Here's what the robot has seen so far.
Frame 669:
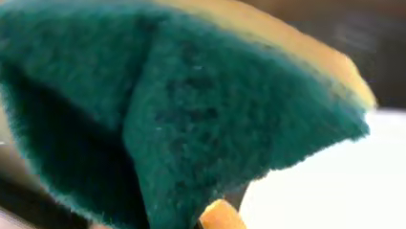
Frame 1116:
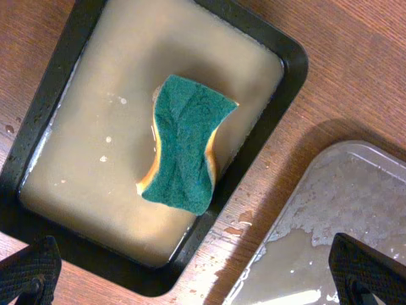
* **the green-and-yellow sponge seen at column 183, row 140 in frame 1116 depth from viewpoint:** 245 mm
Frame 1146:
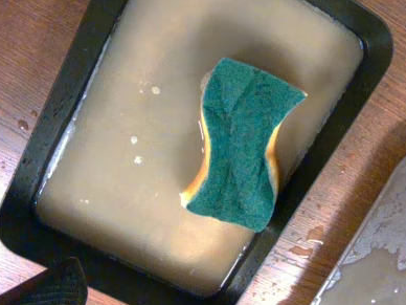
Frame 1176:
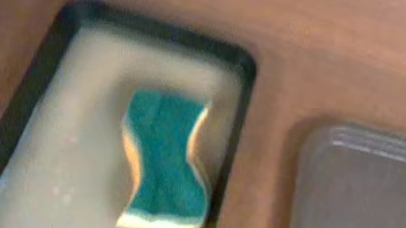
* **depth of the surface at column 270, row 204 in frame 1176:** 390 mm
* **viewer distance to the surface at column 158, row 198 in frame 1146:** 292 mm
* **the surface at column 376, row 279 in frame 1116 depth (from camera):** 73 mm
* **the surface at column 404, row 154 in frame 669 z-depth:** 244 mm
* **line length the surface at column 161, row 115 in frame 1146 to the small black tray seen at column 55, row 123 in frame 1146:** 77 mm
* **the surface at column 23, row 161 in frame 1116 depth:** 257 mm
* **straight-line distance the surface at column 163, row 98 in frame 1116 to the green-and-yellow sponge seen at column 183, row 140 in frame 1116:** 40 mm
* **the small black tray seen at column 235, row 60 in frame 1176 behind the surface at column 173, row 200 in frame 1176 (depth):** 80 mm
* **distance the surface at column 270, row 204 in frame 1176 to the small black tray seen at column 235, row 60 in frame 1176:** 144 mm
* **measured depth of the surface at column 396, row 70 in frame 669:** 240 mm
